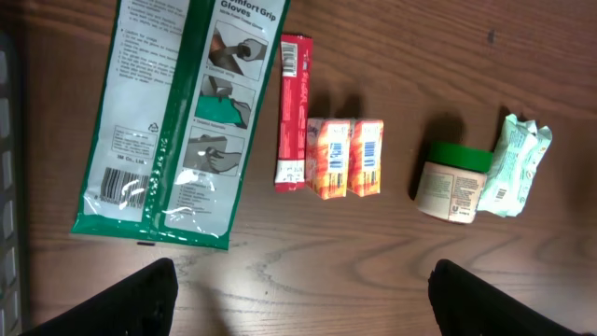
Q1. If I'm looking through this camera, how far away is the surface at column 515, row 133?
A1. 38.4 cm

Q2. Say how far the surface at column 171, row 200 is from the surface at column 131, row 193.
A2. 3.4 cm

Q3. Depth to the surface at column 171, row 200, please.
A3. 28.0 cm

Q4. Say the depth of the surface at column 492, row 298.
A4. 6.8 cm

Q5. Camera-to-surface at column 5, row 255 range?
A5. 21.4 cm

